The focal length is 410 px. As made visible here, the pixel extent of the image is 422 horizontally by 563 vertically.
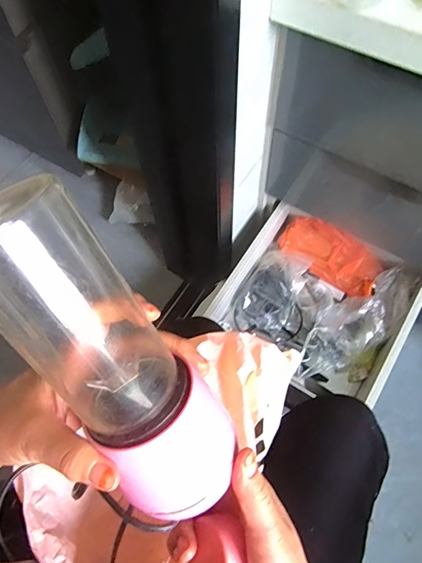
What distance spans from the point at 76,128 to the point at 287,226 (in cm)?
63.3

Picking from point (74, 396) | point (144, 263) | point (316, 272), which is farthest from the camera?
point (144, 263)

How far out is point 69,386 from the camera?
257 millimetres

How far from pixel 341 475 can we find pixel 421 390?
67.0 cm

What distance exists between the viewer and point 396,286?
0.949 meters

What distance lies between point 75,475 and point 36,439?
0.033 metres

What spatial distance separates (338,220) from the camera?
103.3 cm

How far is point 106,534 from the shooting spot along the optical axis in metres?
0.361

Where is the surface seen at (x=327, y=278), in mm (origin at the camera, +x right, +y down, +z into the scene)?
(287, -6, 1018)

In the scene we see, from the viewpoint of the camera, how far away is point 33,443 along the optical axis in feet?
0.782

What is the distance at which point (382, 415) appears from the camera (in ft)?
3.275

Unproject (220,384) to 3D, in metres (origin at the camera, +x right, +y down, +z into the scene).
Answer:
(0.010, 0.105, 0.418)

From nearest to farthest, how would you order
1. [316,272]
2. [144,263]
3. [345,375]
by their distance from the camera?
[345,375] → [316,272] → [144,263]

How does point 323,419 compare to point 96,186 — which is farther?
point 96,186

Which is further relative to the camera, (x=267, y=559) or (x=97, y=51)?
(x=97, y=51)

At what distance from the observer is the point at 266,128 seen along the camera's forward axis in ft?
2.621

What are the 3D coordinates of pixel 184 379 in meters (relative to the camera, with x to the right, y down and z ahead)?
(-0.016, 0.060, 0.248)

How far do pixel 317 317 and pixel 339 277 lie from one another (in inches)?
5.70

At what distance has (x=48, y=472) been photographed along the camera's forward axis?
1.151 feet

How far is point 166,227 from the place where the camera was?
3.388ft

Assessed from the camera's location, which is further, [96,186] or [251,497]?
[96,186]

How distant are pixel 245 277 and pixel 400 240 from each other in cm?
37.2

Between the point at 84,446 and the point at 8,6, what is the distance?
41.69 inches
